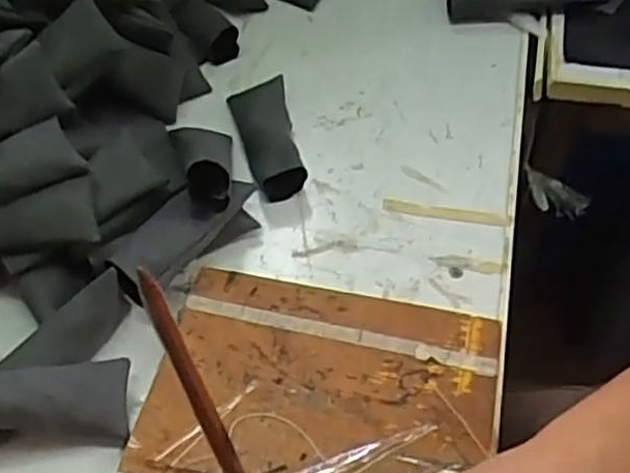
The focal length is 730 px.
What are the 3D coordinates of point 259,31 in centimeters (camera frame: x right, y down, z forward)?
(-4.5, -16.3, 58.1)

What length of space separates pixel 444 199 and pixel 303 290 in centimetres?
11.9

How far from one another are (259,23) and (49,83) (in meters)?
0.214

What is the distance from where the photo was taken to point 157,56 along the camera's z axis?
50.6cm

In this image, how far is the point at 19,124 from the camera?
1.413 ft

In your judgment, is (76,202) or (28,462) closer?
(28,462)

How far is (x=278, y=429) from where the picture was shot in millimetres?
373

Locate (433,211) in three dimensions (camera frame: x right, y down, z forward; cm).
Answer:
(7.6, -1.6, 47.4)

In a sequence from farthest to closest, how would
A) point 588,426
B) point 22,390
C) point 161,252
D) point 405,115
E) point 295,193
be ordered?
point 405,115 → point 295,193 → point 161,252 → point 22,390 → point 588,426

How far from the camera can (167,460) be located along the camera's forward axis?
36.5 centimetres

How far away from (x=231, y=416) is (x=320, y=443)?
0.049m

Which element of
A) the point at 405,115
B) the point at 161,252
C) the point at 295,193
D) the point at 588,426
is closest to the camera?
the point at 588,426

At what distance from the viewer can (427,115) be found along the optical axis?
1.698ft

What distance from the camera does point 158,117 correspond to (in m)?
0.522

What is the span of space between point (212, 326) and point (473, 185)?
0.196 metres

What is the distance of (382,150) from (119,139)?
177mm

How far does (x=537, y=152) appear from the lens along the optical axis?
61.7 centimetres

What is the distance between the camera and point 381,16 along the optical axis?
0.587m

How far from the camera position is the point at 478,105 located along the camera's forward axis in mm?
521

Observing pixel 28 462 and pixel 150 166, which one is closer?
pixel 28 462

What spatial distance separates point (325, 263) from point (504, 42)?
0.240 m

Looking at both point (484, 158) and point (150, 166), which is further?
point (484, 158)

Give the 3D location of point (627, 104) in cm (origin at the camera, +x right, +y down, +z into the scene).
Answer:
(22.4, -9.5, 54.1)
